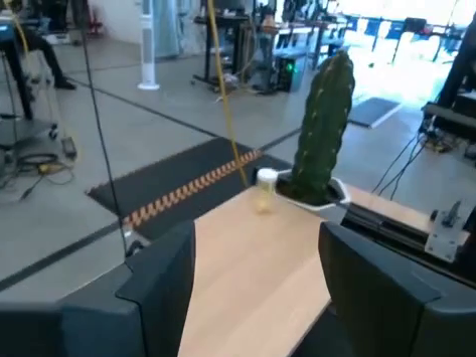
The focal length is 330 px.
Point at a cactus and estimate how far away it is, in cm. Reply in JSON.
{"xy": [319, 125], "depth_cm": 49.1}
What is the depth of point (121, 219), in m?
2.002
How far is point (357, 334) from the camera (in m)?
0.081
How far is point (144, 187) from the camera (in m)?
2.369
